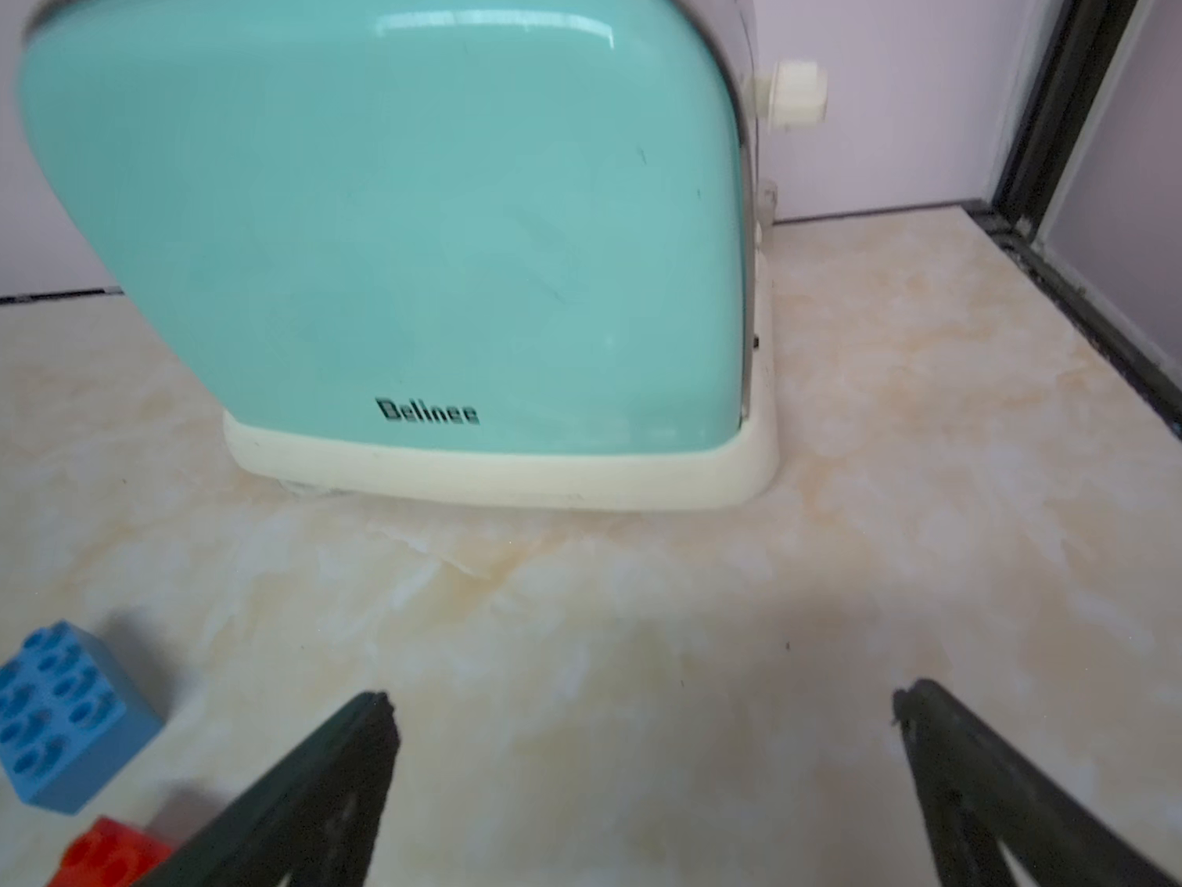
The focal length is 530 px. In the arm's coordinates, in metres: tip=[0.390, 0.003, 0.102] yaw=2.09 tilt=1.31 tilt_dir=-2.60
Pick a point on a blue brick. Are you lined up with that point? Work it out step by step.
Blue brick: pixel (68, 721)
Where the gripper would land if lowered straight down: (684, 863)
Offset right in the image ≈ -0.209 m
Offset up in the image ≈ 0.033 m
Image right, in the arm's axes = (cos(yaw), sin(yaw)) = (cos(2.09), sin(2.09)) = (-0.496, 0.868)
Image up, in the arm's axes = (-sin(yaw), cos(yaw)) = (-0.868, -0.496)
Move = offset right × image right + offset up × image up = -0.209 × (-0.496, 0.868) + 0.033 × (-0.868, -0.496) = (0.075, -0.198) m
Goal = tip + move = (0.390, 0.003) + (0.075, -0.198) = (0.465, -0.195) m
Length of the move = √(0.075² + (-0.198)²) = 0.212 m
Lined up (within 0.02 m)? 0.212 ≥ 0.02, so no
